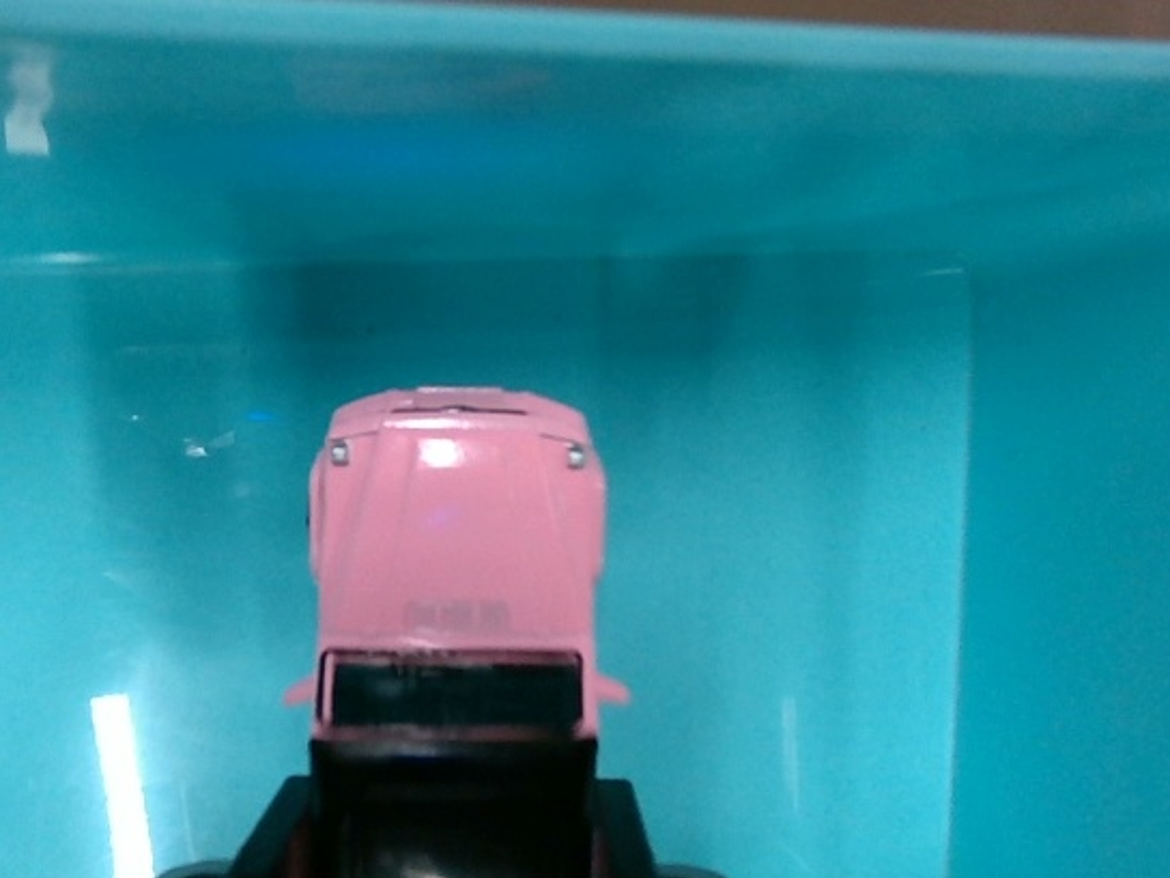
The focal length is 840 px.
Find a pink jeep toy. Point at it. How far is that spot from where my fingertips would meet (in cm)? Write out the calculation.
Where the fingertips would meet: pixel (464, 823), depth ≈ 16.4 cm
Pink jeep toy: pixel (454, 496), depth ≈ 13.4 cm
Ahead = object depth - fingertip depth = 13.4 - 16.4 = -3.0 cm
Right of the fingertips ≈ 0.0 cm
Down from the fingertips ≈ -6.4 cm
Straight-line distance = √(ahead² + right² + down²) = √((-3.0)² + 0.0² + (-6.4)²) = 7.1 cm
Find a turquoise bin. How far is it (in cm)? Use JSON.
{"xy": [854, 285], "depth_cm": 21.6}
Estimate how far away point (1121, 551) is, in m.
0.194
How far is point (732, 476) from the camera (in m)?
0.215
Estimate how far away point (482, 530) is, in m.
0.133
